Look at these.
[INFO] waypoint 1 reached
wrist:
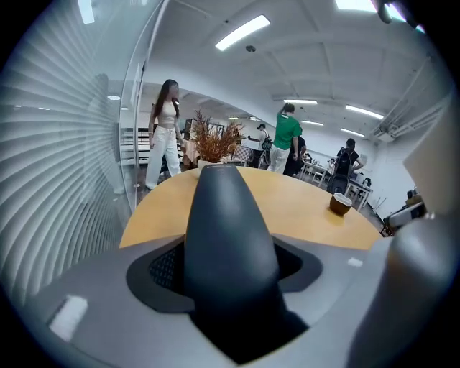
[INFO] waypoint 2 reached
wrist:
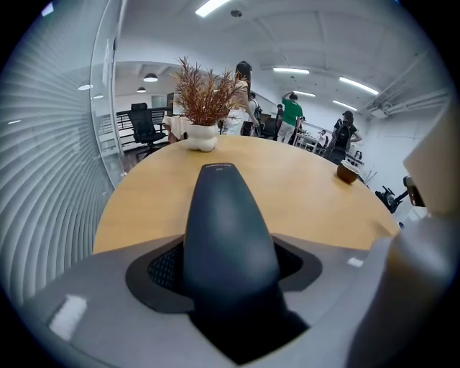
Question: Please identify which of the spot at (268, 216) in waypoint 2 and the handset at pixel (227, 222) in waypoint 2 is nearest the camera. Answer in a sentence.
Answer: Of the spot at (268, 216) in waypoint 2 and the handset at pixel (227, 222) in waypoint 2, the shallower in depth is the handset at pixel (227, 222) in waypoint 2.

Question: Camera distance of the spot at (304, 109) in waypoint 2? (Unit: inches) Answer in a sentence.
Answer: Looking through the camera, the spot at (304, 109) in waypoint 2 is about 161.0 in away.

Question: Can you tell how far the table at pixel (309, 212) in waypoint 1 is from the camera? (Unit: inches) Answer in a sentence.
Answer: The image puts the table at pixel (309, 212) in waypoint 1 at a depth of 13.0 in.

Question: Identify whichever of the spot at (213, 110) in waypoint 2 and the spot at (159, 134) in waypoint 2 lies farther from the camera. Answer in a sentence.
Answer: Of the spot at (213, 110) in waypoint 2 and the spot at (159, 134) in waypoint 2, the one sitting further away is the spot at (159, 134) in waypoint 2.

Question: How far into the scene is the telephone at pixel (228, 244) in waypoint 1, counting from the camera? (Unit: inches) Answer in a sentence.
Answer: The range from the camera to the telephone at pixel (228, 244) in waypoint 1 is 2.7 in.

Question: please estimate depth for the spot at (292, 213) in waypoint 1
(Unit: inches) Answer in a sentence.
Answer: The spot at (292, 213) in waypoint 1 is at a depth of 12.1 in.

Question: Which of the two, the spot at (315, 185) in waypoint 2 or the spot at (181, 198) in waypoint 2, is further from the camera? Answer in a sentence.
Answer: Between the spot at (315, 185) in waypoint 2 and the spot at (181, 198) in waypoint 2, the more distant from the lens is the spot at (315, 185) in waypoint 2.

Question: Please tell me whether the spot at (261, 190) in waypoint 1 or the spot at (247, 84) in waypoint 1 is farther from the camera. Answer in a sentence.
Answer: Comparing the spot at (261, 190) in waypoint 1 with the spot at (247, 84) in waypoint 1, the object at greater depth is the spot at (247, 84) in waypoint 1.

